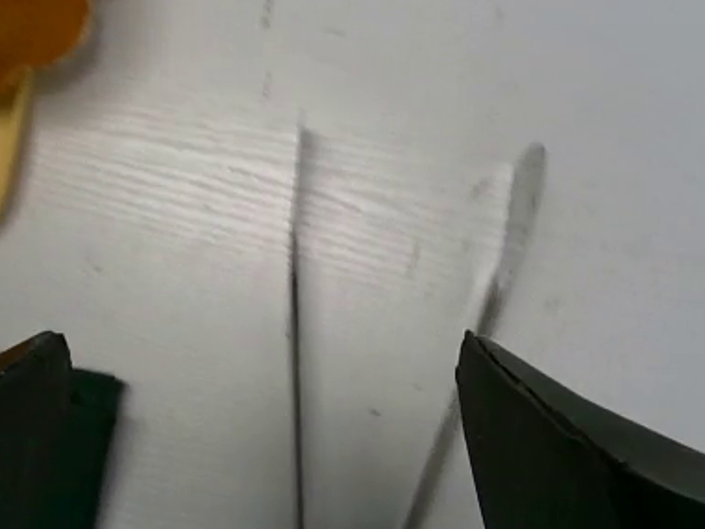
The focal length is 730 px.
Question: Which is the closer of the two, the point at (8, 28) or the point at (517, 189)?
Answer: The point at (8, 28)

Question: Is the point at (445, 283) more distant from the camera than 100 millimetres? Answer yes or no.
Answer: Yes

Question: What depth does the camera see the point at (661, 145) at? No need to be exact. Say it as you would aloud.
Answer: Three hundred thirty-four millimetres

